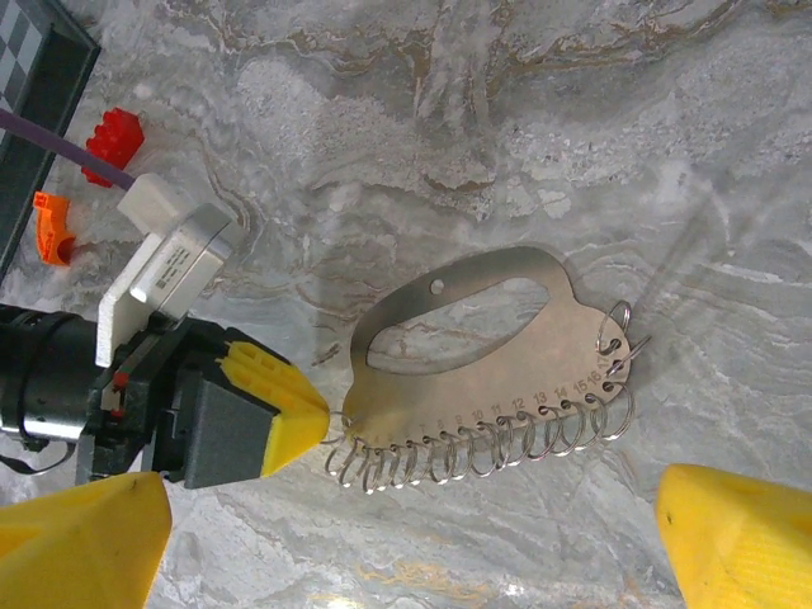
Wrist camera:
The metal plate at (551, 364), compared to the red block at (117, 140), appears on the right side in the image.
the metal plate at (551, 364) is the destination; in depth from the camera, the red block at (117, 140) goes closer
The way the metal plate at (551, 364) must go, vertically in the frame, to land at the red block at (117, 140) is up.
